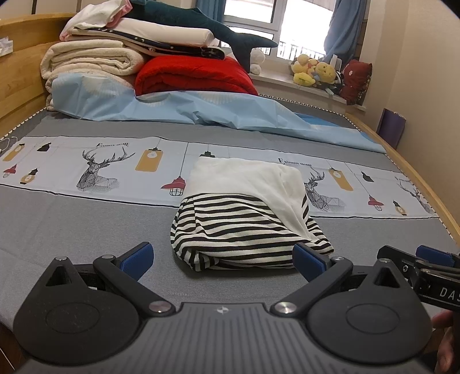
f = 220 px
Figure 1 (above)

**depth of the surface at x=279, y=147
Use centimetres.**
roughly 75.4 cm

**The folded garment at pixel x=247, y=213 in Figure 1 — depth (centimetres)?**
roughly 36.7 cm

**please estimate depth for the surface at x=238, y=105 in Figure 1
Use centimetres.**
roughly 83.5 cm

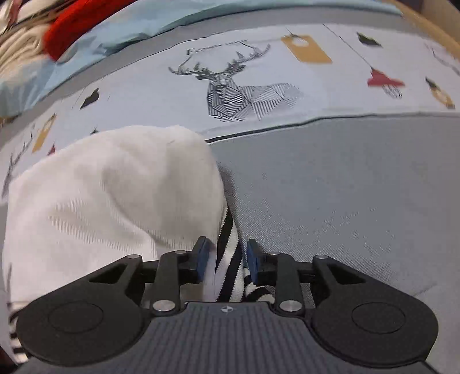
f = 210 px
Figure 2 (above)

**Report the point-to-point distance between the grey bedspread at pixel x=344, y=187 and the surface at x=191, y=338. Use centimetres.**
roughly 18.2 cm

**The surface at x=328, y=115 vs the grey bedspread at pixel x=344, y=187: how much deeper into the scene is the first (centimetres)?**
roughly 3.9 cm

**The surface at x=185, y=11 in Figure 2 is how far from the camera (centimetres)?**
roughly 42.4 cm

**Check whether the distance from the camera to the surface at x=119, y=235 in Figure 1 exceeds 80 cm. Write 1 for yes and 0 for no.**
0

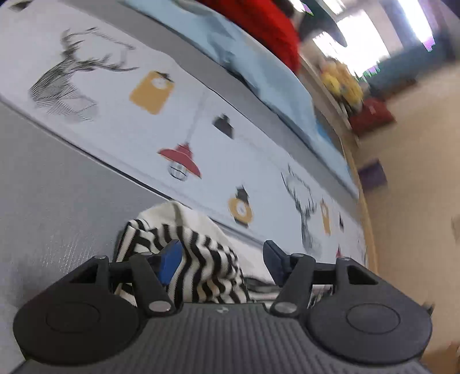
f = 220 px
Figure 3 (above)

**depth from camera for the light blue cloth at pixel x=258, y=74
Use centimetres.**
roughly 60.3 cm

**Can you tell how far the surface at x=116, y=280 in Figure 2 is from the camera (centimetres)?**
roughly 7.3 cm

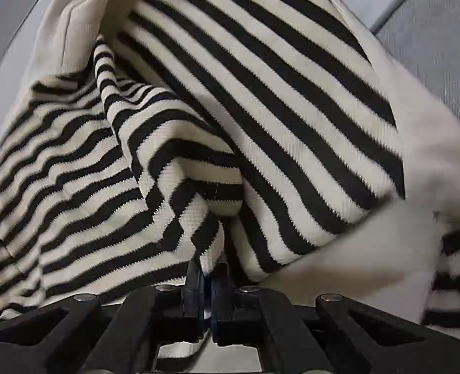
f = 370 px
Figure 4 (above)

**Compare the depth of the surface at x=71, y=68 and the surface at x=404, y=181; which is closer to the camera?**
the surface at x=404, y=181

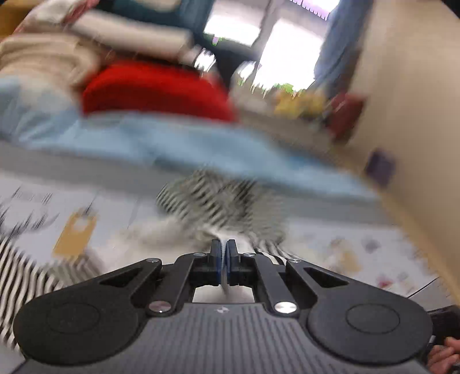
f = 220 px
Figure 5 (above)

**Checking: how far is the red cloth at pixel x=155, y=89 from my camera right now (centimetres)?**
roughly 56.7 cm

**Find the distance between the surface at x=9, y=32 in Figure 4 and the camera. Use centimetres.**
roughly 38.1 cm

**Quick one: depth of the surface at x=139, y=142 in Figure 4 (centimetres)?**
roughly 14.5 cm

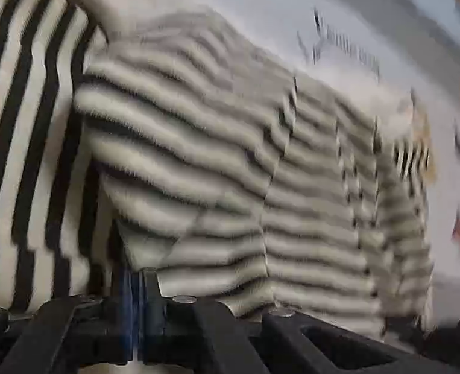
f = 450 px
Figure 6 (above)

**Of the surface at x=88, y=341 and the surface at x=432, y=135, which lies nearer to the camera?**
the surface at x=88, y=341

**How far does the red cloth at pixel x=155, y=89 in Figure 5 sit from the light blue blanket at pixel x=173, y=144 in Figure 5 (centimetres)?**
roughly 18.2 cm

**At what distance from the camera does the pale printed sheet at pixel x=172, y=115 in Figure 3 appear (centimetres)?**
roughly 35.2 cm

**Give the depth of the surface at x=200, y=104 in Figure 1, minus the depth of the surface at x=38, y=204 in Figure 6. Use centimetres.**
63.6 cm

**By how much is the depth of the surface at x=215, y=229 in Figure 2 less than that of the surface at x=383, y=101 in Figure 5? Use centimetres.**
94.2 cm

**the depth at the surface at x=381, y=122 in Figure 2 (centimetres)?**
roughly 19.8 cm

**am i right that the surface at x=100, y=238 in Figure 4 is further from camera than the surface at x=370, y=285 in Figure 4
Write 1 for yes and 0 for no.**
1

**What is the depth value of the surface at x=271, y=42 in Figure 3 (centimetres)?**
roughly 56.2 cm

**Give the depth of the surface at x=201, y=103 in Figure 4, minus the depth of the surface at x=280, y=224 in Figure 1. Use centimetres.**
-19.6 cm

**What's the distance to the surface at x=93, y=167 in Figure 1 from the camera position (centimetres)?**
roughly 51.8 cm

